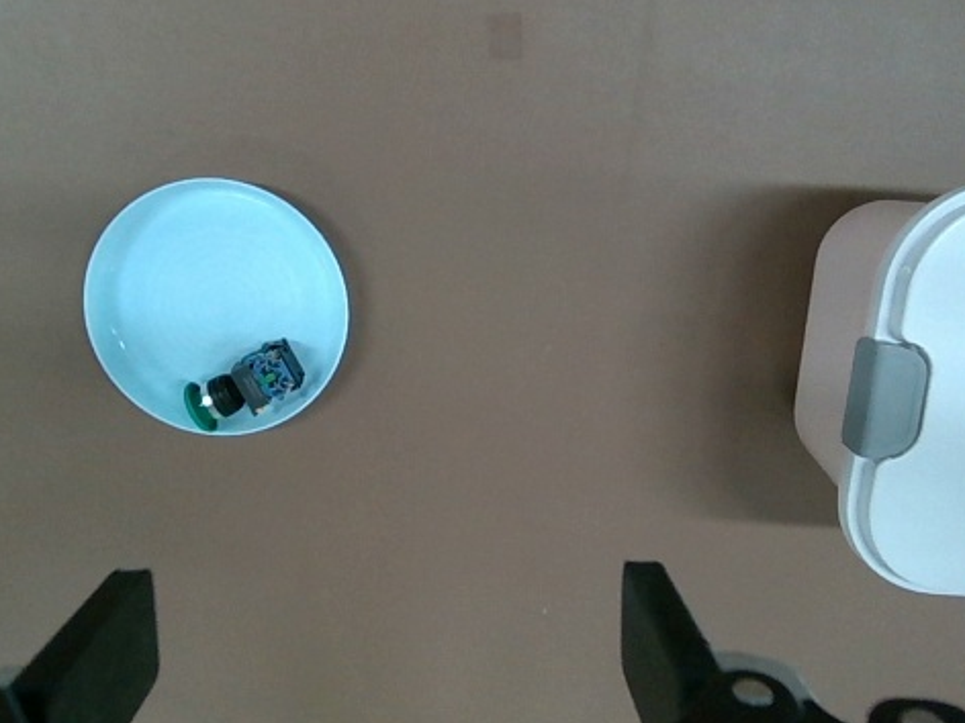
Ignore everything else; how wide is the plate at (193, 274)? Use m. Digits only.
0.186
At what distance from the camera does the plate at (193, 274) appear? Use m. Digits only.
0.563
What's the distance from my viewpoint to the component at (254, 382)? Use m. Digits only.
0.548
